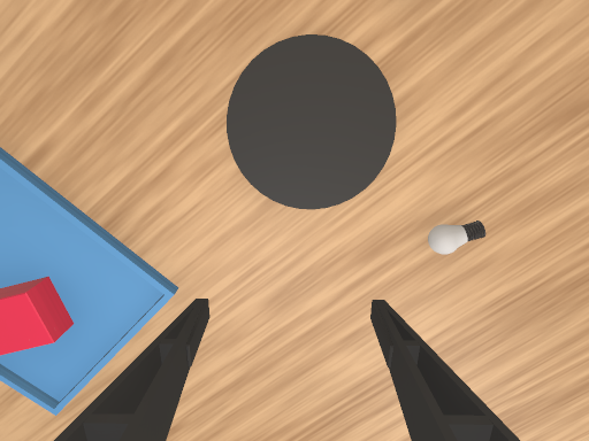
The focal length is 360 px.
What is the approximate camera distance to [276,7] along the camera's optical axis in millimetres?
204

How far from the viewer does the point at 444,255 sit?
0.826 feet

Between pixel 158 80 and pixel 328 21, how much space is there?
107mm

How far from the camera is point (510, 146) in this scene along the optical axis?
0.748 feet

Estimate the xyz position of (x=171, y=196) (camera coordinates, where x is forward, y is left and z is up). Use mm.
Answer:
(240, 82, 16)

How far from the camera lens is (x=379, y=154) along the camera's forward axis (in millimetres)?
226

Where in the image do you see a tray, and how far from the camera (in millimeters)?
[82, 280], 256 millimeters

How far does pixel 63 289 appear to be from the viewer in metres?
0.259

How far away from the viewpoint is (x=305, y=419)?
299 millimetres

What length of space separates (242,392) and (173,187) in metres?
0.174

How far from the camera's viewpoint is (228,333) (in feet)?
0.896

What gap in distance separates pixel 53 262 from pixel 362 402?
0.259 metres

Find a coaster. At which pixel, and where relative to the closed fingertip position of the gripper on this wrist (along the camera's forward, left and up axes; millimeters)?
(311, 122), offset (86, -12, 93)

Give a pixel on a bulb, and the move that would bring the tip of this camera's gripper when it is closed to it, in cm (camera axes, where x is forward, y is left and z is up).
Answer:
[453, 236], offset (9.4, -10.3, 2.3)

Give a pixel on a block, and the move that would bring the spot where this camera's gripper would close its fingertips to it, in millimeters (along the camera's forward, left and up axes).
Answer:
(31, 316), offset (104, 173, -31)

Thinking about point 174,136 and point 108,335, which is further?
point 108,335

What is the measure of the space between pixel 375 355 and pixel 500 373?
102mm

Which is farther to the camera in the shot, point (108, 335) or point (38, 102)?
point (108, 335)

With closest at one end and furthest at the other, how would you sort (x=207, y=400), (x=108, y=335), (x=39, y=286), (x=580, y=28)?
(x=580, y=28) → (x=39, y=286) → (x=108, y=335) → (x=207, y=400)

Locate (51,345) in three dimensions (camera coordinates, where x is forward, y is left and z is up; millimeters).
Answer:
(274, 186, -95)

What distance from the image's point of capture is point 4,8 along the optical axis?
8.08 inches
